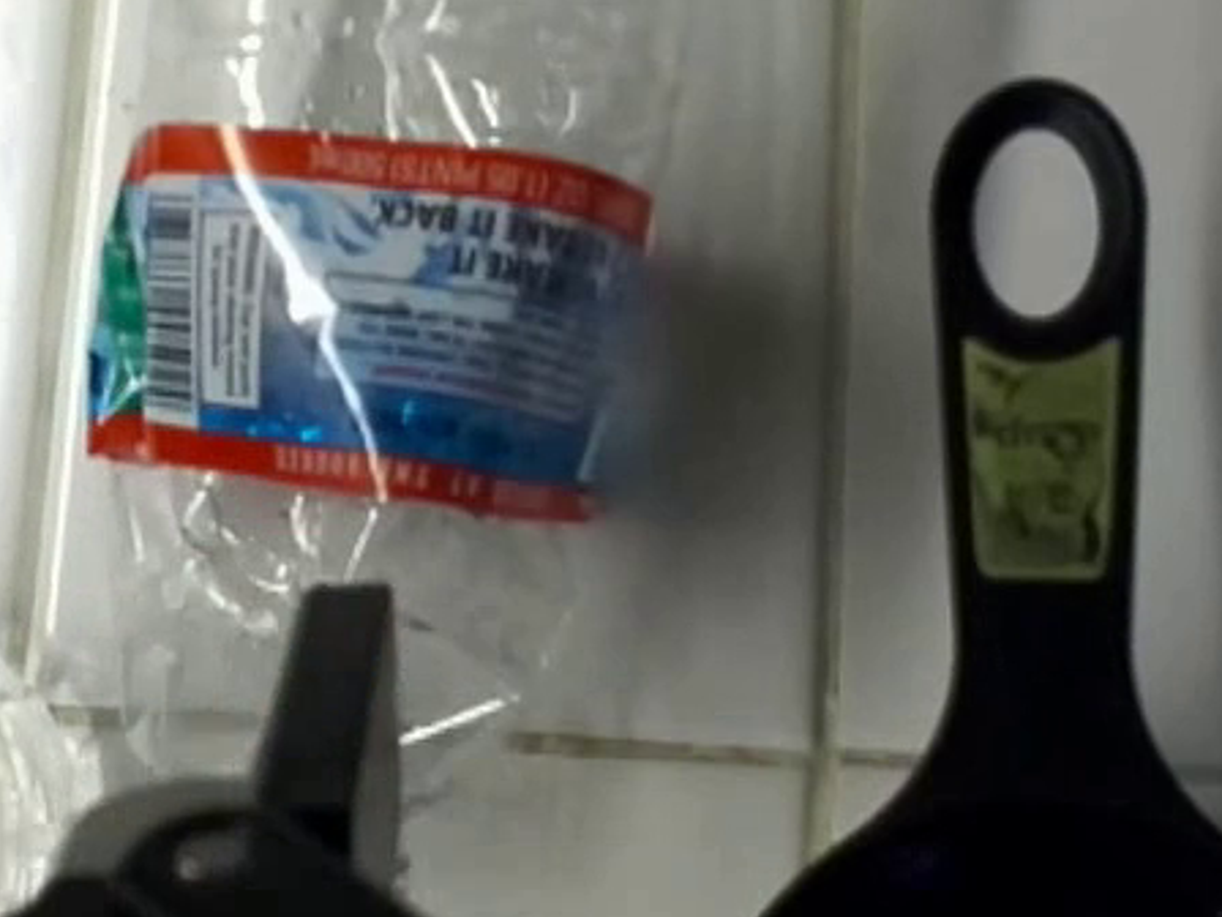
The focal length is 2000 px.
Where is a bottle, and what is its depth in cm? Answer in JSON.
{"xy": [377, 233], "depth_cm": 22.4}
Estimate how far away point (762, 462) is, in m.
0.27
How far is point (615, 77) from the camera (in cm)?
23.7
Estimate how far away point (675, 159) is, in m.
0.28
